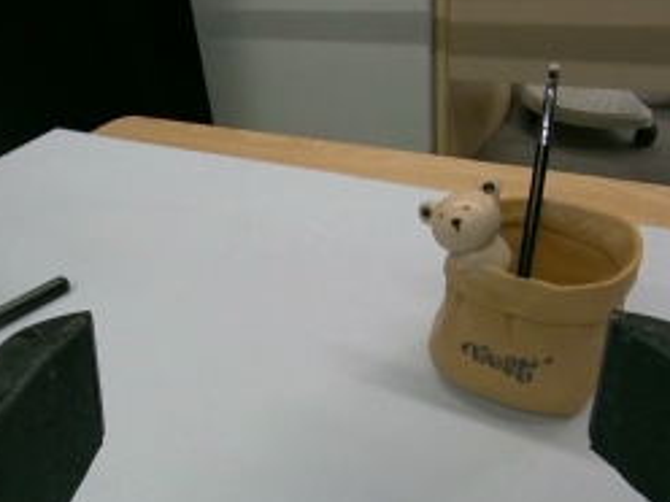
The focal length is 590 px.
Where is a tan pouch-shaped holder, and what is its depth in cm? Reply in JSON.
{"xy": [520, 327], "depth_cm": 24.0}
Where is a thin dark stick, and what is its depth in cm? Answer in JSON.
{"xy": [544, 155], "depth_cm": 26.7}
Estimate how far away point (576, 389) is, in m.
0.252
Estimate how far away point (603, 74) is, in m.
1.278
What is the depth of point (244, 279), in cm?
38.9
